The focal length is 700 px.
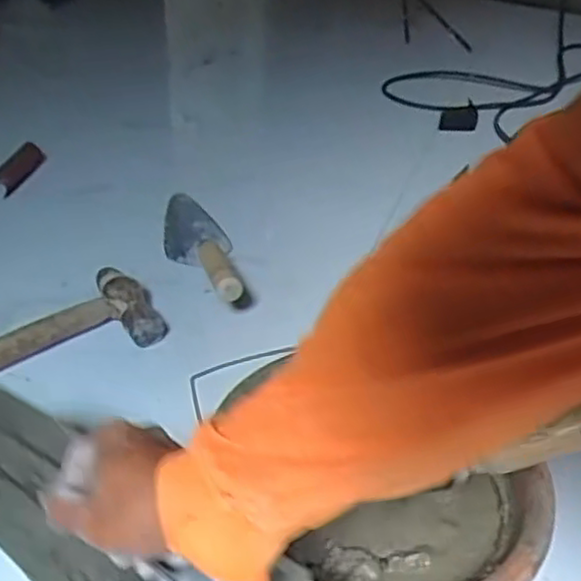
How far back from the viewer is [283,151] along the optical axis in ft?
4.570

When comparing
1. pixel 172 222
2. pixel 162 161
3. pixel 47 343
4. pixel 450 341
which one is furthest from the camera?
pixel 162 161

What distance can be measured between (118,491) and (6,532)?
0.443 ft

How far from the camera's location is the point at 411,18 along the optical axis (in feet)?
5.944

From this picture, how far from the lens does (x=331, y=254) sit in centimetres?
141.1

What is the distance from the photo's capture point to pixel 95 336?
0.849 meters

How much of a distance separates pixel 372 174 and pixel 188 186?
1.240 feet

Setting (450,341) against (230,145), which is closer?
(450,341)

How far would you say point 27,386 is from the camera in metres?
0.802

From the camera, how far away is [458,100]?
1.494m

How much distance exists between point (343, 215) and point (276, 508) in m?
1.163

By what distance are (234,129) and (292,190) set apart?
0.163 metres

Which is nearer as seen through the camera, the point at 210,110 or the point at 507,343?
the point at 507,343

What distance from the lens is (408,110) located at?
146.3 centimetres

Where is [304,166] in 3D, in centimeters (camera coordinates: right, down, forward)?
(2.8, -25.1, 143.2)

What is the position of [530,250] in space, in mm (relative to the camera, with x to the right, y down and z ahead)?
(76, -13, 224)

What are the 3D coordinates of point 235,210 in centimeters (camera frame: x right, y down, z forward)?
(-10.4, -15.1, 133.0)

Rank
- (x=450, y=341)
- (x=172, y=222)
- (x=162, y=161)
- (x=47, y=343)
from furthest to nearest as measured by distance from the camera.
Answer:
(x=162, y=161) > (x=172, y=222) > (x=47, y=343) > (x=450, y=341)

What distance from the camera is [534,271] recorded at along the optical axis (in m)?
0.225

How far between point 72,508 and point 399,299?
24.0cm

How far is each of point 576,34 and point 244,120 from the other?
0.950 m

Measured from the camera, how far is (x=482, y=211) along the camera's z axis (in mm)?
239

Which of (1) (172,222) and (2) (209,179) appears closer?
(1) (172,222)
